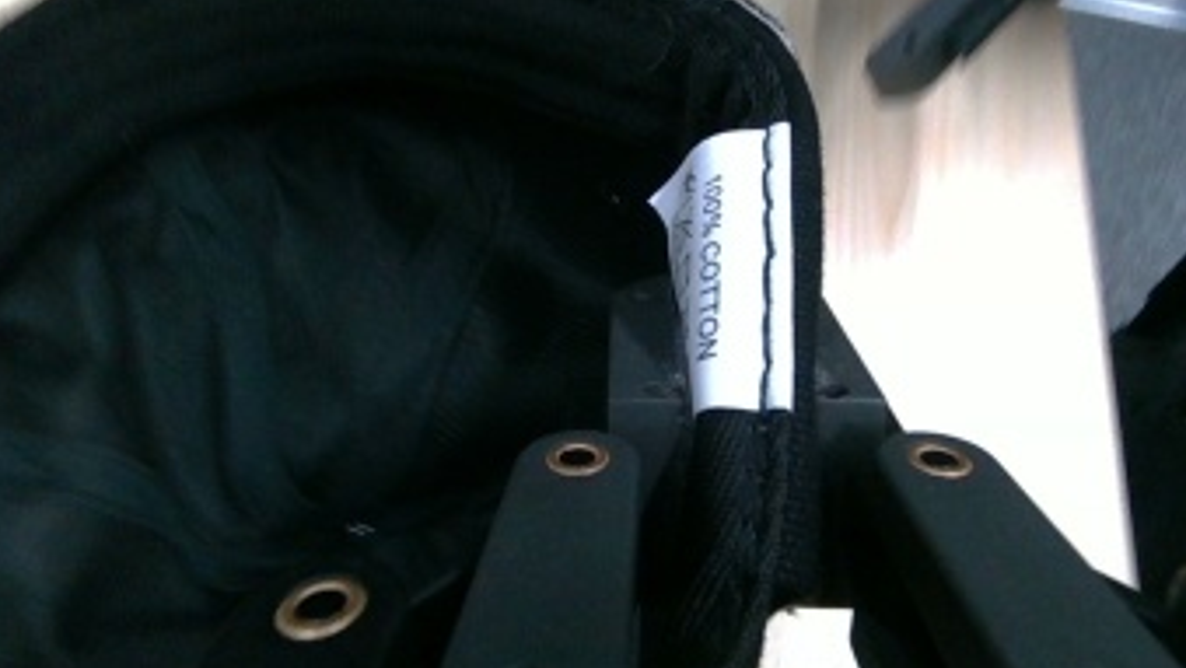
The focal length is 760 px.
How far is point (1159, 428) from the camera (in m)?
0.33
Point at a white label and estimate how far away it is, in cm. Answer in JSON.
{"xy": [722, 204], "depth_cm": 9.1}
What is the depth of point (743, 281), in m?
0.09
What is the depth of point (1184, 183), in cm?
111.1
